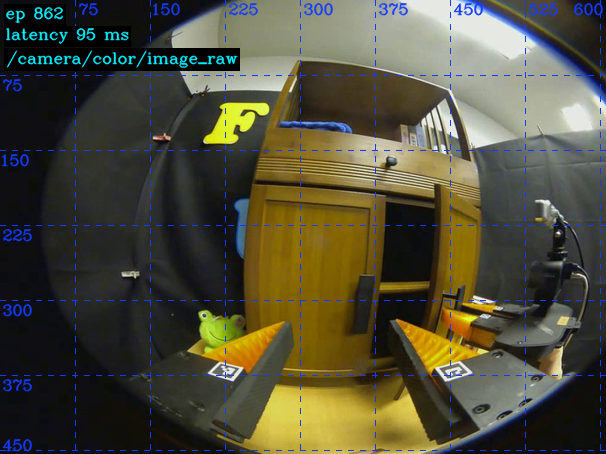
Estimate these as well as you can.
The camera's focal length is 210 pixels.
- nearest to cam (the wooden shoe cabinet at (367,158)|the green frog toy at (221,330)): The wooden shoe cabinet.
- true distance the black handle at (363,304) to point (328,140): 40.7 cm.
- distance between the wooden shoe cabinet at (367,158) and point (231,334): 68.9 cm.
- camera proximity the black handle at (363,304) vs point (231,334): The black handle at (363,304).
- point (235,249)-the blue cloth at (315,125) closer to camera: The blue cloth at (315,125).
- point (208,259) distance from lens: 83.1 cm.
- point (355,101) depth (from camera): 71.7 cm.
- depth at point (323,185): 41.2 cm.
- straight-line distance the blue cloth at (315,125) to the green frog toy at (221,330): 72.1 cm.
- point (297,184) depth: 41.3 cm.
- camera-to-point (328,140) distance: 41.9 cm.
